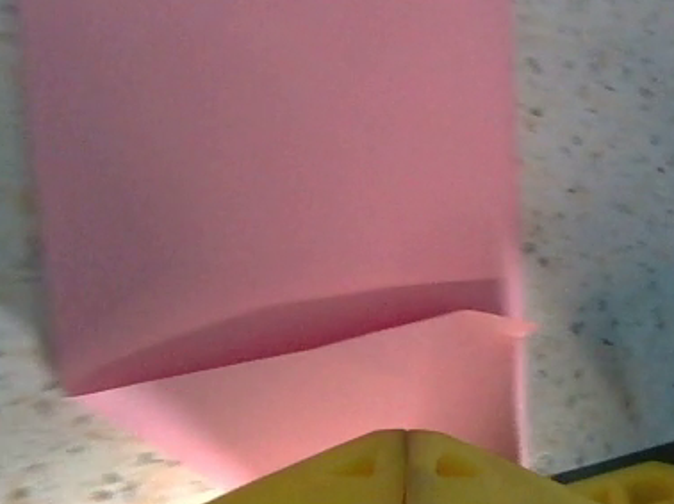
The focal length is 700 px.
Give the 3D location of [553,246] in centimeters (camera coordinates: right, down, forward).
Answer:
(5.2, -0.1, 16.4)

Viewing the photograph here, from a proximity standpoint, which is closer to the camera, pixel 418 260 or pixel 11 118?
pixel 11 118

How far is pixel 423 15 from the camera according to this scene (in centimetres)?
14.1

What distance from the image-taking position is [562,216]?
0.538 feet

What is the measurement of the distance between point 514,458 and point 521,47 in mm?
97

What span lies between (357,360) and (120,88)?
0.225 ft

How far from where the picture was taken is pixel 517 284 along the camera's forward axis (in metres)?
0.160

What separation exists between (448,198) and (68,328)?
0.257 feet

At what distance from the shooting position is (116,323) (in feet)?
0.397

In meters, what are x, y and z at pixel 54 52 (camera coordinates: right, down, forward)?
(-0.045, -0.032, 0.112)

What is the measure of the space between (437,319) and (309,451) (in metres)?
0.038

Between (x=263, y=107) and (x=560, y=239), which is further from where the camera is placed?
(x=560, y=239)

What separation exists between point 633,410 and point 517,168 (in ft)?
0.254

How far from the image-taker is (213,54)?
0.404 feet

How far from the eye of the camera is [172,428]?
0.127 meters

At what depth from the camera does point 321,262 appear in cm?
13.7

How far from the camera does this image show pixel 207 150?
12.5 centimetres

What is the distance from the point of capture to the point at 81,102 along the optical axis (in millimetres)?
115

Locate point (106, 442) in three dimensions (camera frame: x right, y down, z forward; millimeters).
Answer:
(-39, 32, 123)

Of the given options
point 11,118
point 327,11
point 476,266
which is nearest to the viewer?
point 11,118

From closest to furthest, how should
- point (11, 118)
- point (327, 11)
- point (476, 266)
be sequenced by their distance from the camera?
point (11, 118) < point (327, 11) < point (476, 266)

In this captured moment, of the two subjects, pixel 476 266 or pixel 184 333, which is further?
pixel 476 266

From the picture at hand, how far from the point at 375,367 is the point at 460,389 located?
23 millimetres
